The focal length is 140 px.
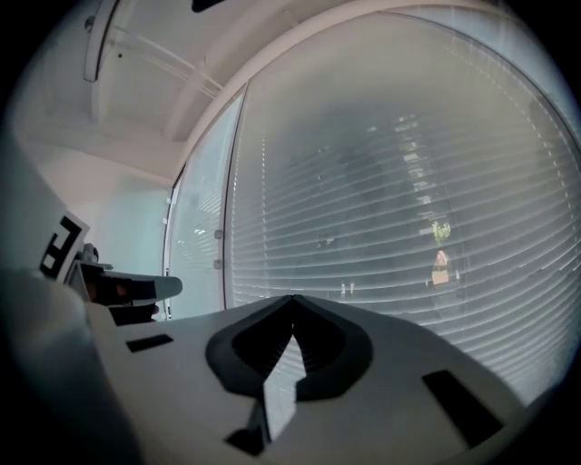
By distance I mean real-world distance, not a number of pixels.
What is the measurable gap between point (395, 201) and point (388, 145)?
111mm

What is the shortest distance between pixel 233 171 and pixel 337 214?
438 millimetres

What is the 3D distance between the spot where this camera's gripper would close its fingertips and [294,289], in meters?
0.187

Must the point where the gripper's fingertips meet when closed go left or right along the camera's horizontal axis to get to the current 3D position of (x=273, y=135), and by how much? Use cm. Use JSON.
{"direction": "left", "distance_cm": 5.2}

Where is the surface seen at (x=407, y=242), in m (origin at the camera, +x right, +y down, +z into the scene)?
(0.175, 0.018, 0.171)

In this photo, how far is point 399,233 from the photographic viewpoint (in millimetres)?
180

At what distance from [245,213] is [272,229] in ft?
0.434

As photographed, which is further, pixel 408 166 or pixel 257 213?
pixel 257 213

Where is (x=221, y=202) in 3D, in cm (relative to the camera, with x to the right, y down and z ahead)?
(-24.7, -9.9, 45.0)

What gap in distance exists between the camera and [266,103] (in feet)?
1.538

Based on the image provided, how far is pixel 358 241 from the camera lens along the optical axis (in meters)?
0.220

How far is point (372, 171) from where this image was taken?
217 mm

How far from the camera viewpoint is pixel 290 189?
322 millimetres

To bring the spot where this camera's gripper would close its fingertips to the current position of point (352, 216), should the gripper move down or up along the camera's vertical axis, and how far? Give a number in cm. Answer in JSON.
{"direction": "up", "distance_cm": 7.7}

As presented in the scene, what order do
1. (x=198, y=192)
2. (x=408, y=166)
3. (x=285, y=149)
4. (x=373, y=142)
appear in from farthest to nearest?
(x=198, y=192) → (x=285, y=149) → (x=373, y=142) → (x=408, y=166)

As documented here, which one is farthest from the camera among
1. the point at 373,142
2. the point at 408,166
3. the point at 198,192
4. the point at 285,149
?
the point at 198,192

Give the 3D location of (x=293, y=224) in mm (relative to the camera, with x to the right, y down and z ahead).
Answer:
(4, -11, 303)

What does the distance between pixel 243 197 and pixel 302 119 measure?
0.302 m

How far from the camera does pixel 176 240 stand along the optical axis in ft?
3.040

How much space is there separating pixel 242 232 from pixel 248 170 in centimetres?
21.7

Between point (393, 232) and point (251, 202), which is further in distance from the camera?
point (251, 202)

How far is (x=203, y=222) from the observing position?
2.030 feet

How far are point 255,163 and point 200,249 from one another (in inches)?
19.26

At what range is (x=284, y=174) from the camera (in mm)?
341

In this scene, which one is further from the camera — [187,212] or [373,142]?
[187,212]

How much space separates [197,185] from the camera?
801 mm

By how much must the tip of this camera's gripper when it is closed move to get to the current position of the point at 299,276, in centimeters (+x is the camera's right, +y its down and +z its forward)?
(2.2, 4.5, 17.1)
